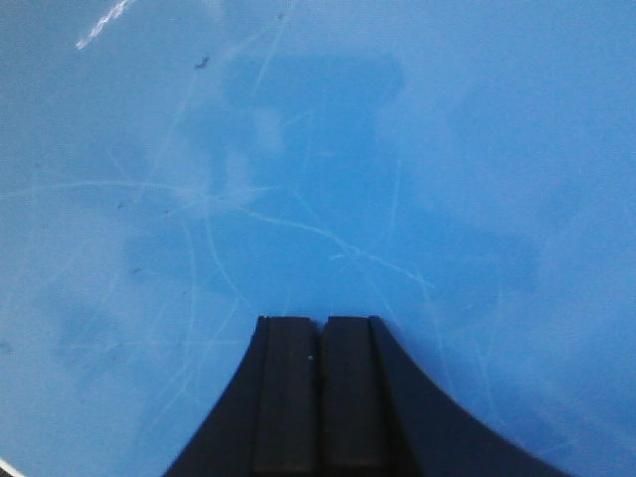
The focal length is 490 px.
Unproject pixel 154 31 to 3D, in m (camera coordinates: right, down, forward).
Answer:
(-0.037, -0.043, 0.111)

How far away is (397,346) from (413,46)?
2.55 inches

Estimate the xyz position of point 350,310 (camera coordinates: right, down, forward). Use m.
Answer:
(0.008, 0.020, 0.115)

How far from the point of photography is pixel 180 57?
0.112m

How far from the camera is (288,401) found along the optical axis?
0.269ft

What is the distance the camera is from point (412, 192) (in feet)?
0.375

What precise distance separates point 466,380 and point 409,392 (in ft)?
0.126

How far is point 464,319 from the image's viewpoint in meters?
0.120

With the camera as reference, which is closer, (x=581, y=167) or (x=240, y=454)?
(x=240, y=454)

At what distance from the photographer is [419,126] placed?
0.368 ft

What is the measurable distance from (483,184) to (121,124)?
8.6 centimetres

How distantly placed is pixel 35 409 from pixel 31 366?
0.038 ft

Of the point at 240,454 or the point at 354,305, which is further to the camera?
the point at 354,305

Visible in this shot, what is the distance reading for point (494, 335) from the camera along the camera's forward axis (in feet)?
0.391

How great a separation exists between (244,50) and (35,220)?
6.6cm

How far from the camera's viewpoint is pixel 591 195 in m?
0.109

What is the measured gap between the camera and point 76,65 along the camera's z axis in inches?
4.47

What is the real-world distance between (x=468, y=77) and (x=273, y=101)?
0.145 feet

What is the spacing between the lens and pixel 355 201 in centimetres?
11.8

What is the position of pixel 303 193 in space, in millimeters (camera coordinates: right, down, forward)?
(-3, -7, 116)
